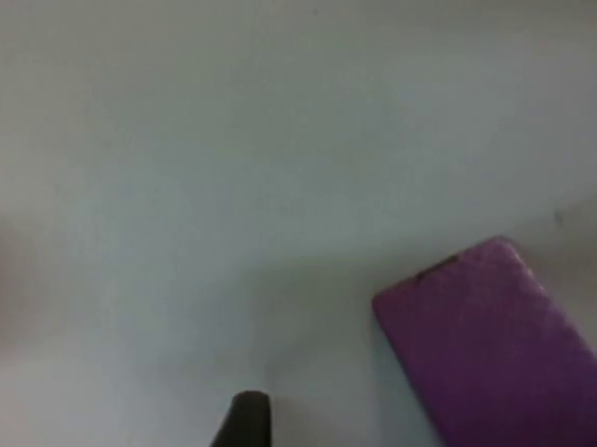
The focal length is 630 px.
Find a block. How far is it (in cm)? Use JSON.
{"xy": [490, 357], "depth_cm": 11.1}
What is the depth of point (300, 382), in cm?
12.9
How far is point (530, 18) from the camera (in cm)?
11.7
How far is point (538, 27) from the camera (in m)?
0.12
